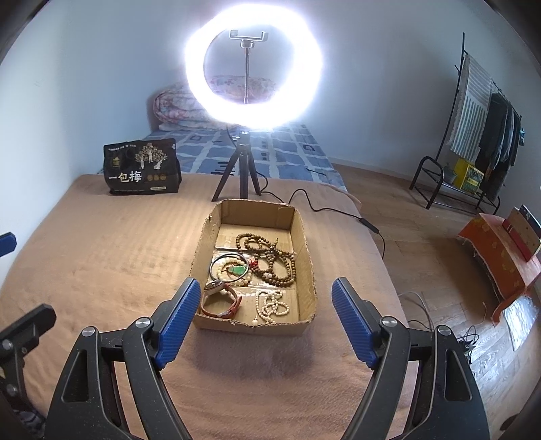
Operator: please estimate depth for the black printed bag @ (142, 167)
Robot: 48.6 cm.
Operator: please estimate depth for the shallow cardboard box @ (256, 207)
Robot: 43.9 cm.
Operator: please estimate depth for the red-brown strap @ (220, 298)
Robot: 31.2 cm.
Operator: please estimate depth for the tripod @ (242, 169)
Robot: 44.5 cm.
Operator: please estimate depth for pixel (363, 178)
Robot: 159.3 cm.
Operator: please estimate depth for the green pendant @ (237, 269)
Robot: 36.1 cm.
